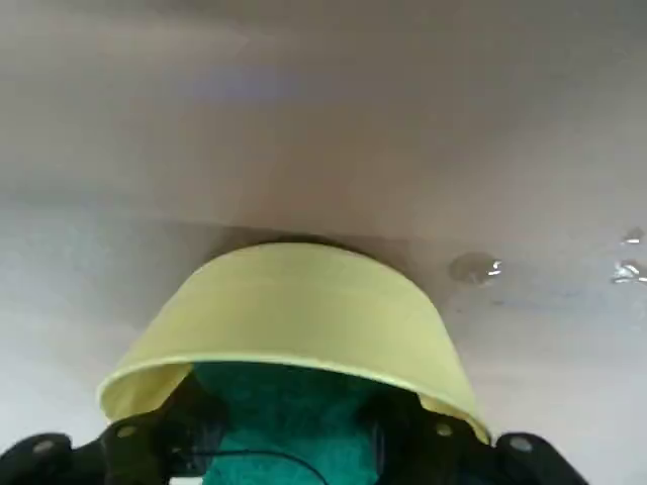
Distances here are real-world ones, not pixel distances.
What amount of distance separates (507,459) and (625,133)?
3.12 inches

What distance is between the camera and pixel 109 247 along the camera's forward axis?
0.13 metres

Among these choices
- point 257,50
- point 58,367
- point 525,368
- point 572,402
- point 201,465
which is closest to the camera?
point 257,50

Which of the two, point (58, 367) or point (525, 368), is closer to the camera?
point (525, 368)

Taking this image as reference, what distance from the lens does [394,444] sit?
10.4cm

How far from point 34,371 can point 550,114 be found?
274 mm

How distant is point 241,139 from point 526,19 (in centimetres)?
6.6

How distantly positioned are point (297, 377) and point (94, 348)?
12.9 centimetres

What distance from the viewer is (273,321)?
0.09m

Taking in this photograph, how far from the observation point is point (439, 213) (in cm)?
10.9

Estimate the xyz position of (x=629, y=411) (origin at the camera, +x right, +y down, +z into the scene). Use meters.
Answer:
(0.149, 0.081, 0.191)

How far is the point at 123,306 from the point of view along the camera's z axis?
161 mm

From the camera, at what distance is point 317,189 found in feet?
0.35

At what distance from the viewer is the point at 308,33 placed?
7.8cm

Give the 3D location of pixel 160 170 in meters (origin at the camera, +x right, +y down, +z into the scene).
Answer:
(-0.046, -0.021, 0.107)

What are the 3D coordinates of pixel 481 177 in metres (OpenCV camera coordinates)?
(0.040, -0.018, 0.099)

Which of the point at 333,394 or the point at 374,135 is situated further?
the point at 333,394

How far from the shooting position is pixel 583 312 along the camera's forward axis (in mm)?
136

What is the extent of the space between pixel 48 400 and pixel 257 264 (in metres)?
0.24

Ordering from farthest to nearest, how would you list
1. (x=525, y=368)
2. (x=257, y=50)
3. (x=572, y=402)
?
(x=572, y=402) → (x=525, y=368) → (x=257, y=50)

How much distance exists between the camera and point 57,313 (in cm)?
17.0

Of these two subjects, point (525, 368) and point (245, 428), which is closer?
point (245, 428)
